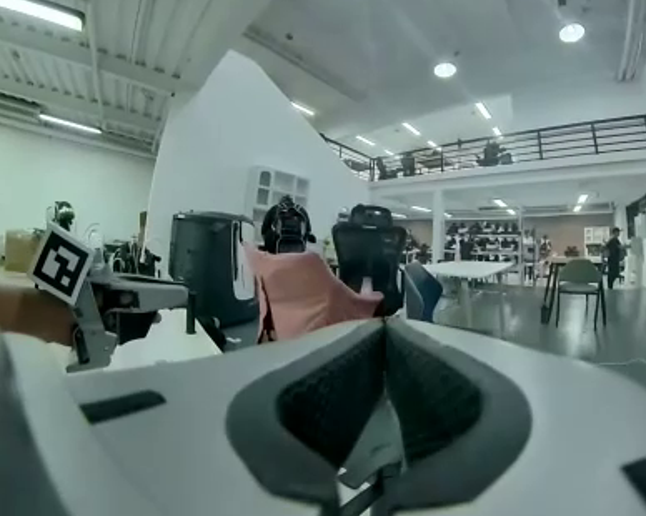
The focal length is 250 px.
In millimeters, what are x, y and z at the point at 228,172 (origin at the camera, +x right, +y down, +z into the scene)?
(-1273, -1071, 3199)

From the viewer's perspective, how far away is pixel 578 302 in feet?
8.644

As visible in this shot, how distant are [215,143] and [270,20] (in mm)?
4084

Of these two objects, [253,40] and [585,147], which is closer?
[585,147]

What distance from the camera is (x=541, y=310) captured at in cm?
218.3

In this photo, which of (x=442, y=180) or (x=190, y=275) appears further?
(x=442, y=180)

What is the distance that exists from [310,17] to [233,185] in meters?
4.349

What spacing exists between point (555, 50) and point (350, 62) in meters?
5.143

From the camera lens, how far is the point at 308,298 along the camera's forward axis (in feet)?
4.091

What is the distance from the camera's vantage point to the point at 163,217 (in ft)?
7.841

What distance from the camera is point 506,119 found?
483.4 cm

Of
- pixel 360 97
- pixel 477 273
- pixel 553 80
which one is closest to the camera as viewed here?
pixel 477 273

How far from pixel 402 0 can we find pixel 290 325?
5.723m

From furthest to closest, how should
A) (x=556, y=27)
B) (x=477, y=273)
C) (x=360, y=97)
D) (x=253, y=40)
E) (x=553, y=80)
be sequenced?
(x=360, y=97)
(x=253, y=40)
(x=553, y=80)
(x=556, y=27)
(x=477, y=273)

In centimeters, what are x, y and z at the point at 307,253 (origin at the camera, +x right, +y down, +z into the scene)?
(-7.0, -1.7, 113.4)

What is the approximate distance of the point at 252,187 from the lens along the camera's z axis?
138.32 inches

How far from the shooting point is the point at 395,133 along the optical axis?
767.9 centimetres

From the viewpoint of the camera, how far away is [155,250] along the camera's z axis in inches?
91.74

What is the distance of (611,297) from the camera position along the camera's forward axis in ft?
8.256

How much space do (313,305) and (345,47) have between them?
6.390 metres

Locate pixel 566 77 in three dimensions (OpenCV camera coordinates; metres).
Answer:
(5.376, -3.879, 2.950)

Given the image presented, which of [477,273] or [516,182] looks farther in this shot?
[516,182]

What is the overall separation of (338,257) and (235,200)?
6.972 ft
